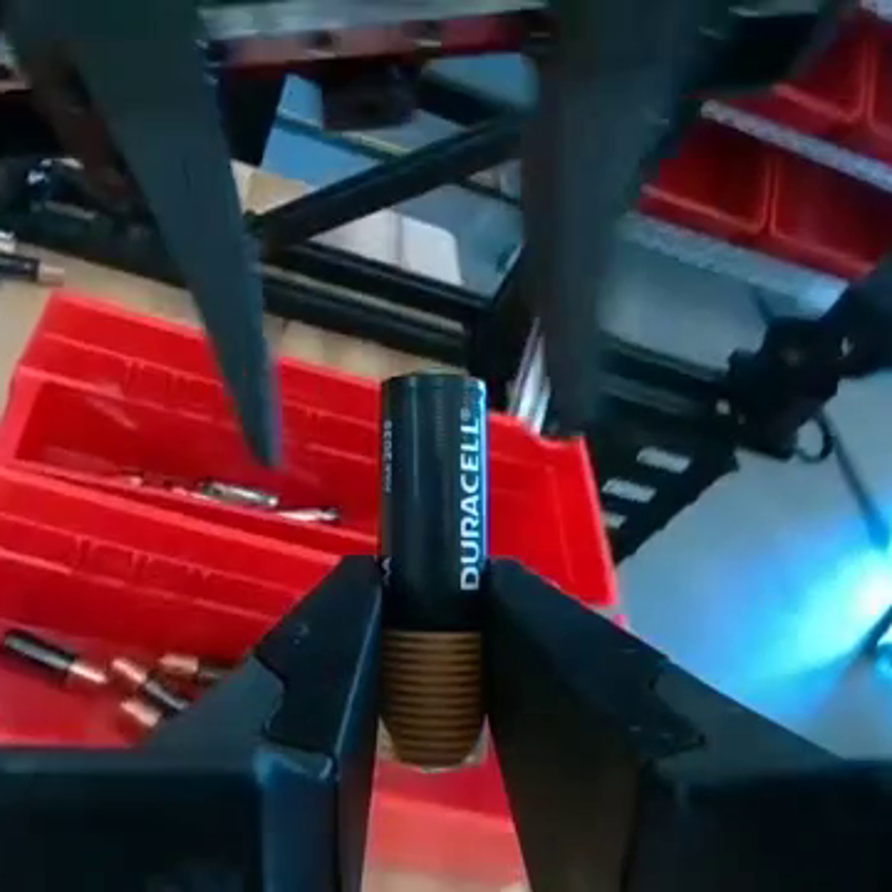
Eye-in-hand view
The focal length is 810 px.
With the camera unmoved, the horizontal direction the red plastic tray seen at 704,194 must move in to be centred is left.
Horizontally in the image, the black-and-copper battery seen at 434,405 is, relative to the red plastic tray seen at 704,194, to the left.
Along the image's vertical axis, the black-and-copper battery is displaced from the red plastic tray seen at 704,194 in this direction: down.
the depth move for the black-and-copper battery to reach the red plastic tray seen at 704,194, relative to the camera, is farther
